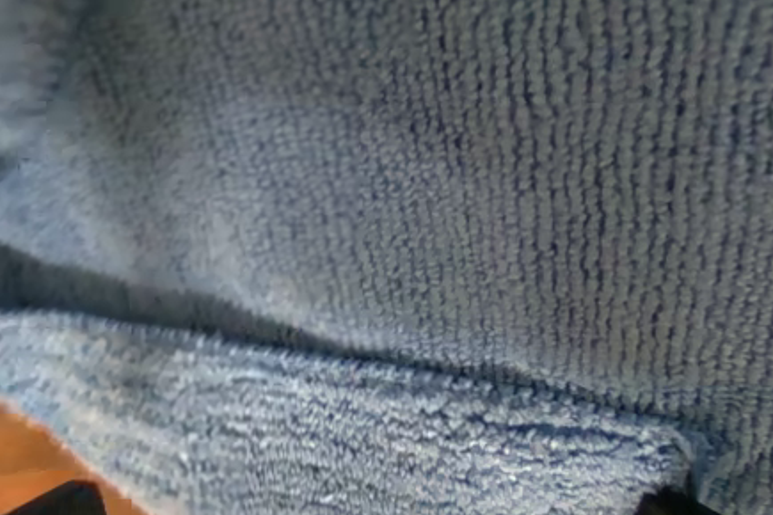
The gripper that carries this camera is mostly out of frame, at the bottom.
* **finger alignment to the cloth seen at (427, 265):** right 1.0 centimetres / up 4.2 centimetres
